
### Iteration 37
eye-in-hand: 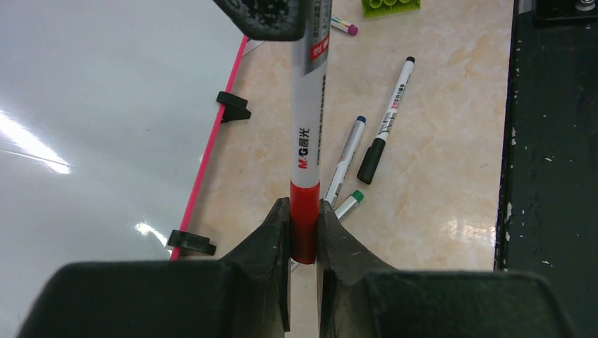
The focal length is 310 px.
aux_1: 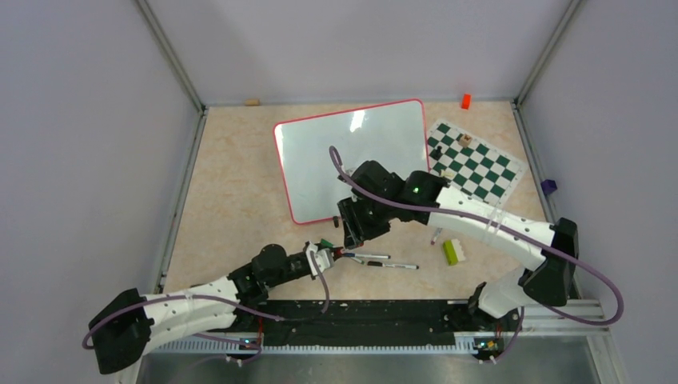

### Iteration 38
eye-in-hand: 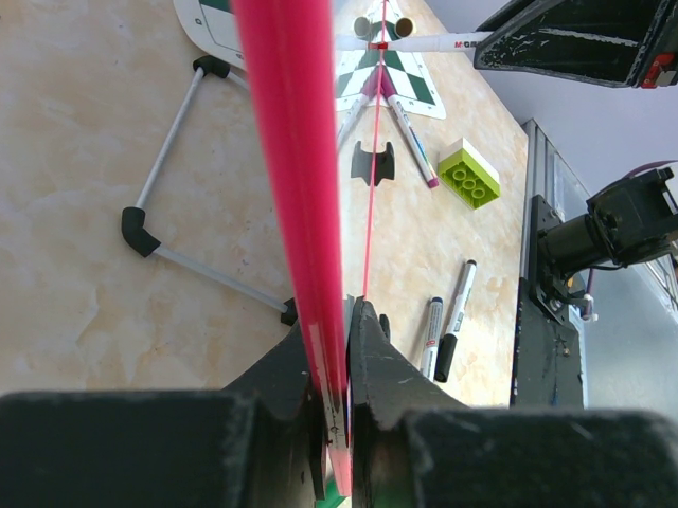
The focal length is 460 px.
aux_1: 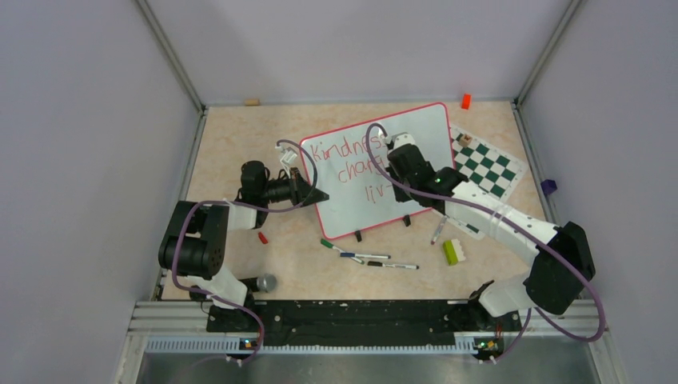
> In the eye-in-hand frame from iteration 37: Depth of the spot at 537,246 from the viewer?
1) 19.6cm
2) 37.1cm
1
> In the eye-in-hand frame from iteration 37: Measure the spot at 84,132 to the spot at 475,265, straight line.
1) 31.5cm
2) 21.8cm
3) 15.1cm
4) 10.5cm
1
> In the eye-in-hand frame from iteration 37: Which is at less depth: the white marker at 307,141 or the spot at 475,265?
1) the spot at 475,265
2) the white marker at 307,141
2
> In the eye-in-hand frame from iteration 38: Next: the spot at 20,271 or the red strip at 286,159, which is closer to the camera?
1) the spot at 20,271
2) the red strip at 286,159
2
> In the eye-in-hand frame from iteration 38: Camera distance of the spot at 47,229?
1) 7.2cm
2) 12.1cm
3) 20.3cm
3
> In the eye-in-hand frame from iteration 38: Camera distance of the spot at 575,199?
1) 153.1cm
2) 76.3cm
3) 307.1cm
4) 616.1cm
2
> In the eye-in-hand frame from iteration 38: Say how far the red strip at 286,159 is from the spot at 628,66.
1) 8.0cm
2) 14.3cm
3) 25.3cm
3
